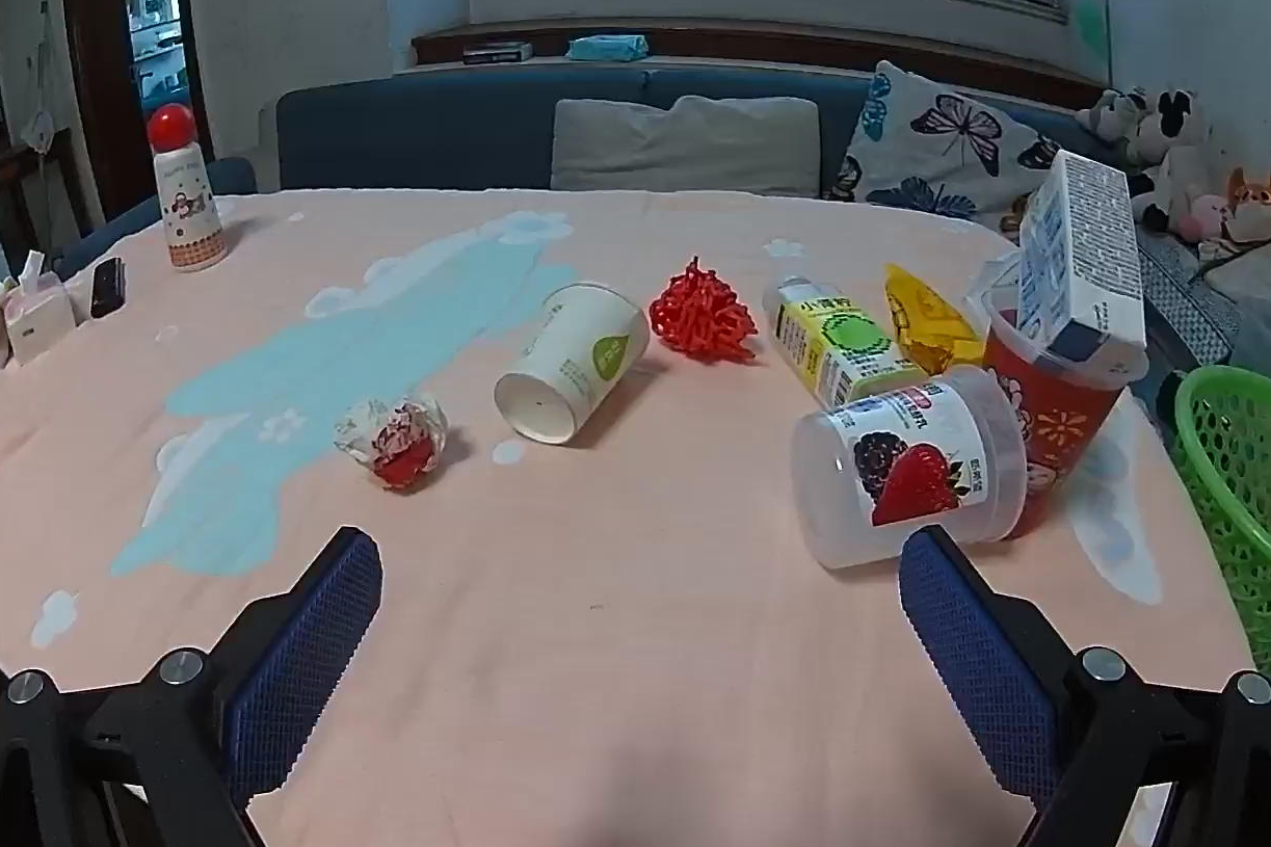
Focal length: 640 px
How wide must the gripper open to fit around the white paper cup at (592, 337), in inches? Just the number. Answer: 2.0
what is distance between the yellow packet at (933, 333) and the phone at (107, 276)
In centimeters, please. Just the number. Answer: 85.3
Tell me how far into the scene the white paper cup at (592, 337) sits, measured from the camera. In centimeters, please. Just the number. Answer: 36.2
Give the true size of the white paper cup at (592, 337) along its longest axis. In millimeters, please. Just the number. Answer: 101
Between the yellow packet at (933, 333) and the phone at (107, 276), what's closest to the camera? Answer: yellow packet
